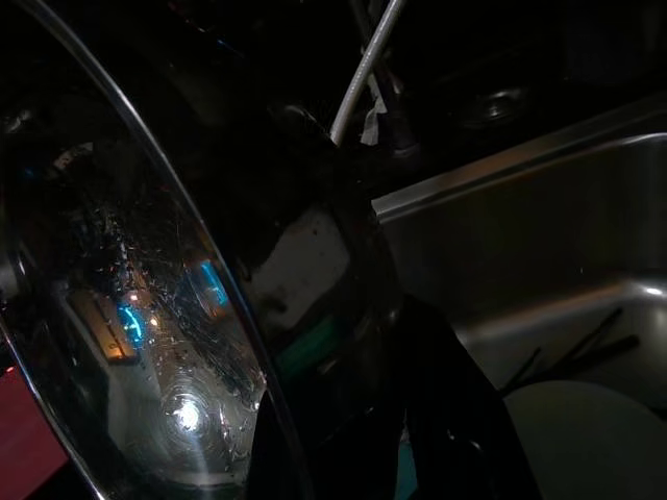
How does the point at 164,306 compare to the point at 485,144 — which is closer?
the point at 164,306

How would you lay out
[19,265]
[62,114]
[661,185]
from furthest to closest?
1. [661,185]
2. [19,265]
3. [62,114]

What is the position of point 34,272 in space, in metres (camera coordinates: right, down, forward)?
(-0.108, 0.011, 0.151)

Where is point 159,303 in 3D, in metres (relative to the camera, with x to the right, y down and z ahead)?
(-0.065, 0.023, 0.157)

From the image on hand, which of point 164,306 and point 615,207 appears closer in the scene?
point 164,306

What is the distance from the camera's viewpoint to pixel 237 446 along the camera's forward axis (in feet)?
0.510

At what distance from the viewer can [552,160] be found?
39.5 cm

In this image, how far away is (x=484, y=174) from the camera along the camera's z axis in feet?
1.360

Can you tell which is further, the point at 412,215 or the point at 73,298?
the point at 412,215

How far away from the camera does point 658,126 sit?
1.208ft

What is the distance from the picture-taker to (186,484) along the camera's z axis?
0.154 m

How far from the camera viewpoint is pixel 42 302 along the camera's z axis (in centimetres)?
15.4

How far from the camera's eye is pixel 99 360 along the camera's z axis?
0.159 m

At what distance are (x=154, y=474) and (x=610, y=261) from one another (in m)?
0.458

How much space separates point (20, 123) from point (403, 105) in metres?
0.340

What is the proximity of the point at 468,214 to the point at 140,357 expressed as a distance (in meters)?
0.345

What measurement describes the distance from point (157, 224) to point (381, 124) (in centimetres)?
32.8

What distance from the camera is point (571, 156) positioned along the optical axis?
0.390m

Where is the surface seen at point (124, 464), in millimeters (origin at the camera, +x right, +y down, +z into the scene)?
(-78, 83, 157)

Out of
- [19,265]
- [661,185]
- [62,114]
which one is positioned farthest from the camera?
[661,185]

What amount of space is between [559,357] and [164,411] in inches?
16.00

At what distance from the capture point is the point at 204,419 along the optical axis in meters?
0.158
